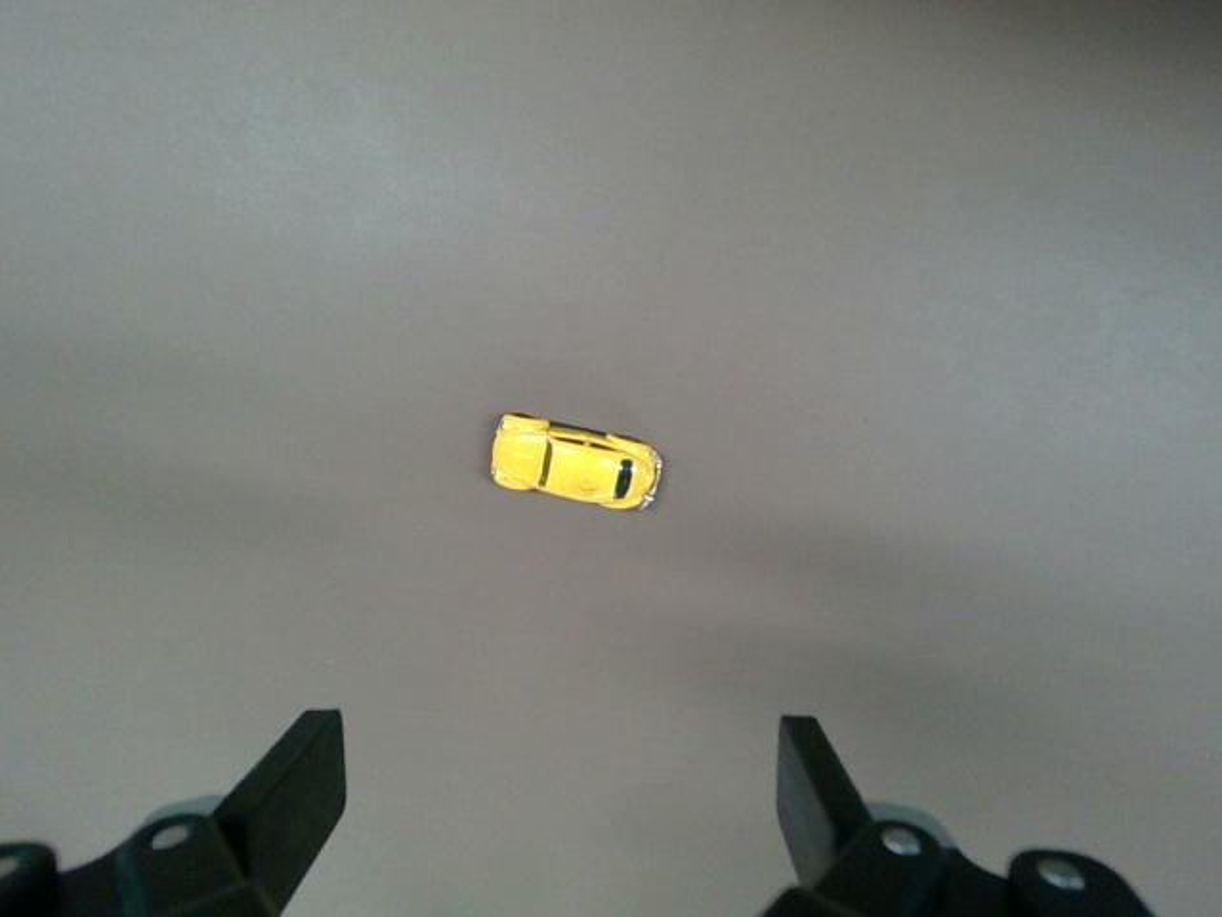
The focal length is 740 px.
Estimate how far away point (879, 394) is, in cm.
48.3
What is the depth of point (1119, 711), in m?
0.518
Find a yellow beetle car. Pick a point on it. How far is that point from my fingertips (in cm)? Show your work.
Where the fingertips would meet: pixel (567, 730), depth ≈ 16.4 cm
Yellow beetle car: pixel (562, 459), depth ≈ 46.0 cm
Forward = object depth - fingertip depth = 46.0 - 16.4 = 29.6 cm
Right of the fingertips ≈ -2.2 cm
Down from the fingertips ≈ -6.1 cm
Distance = sqrt(forward^2 + right^2 + down^2) = sqrt(29.6^2 + (-2.2)^2 + (-6.1)^2) = 30.3 cm
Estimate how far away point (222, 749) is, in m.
0.537
